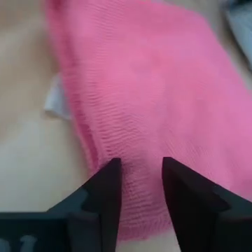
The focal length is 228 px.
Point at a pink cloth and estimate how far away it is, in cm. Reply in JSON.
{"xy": [160, 91], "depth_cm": 14.6}
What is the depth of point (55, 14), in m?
0.140
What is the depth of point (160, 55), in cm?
16.0
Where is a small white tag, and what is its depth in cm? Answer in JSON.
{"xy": [55, 105], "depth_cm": 11.8}
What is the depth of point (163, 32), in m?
0.172
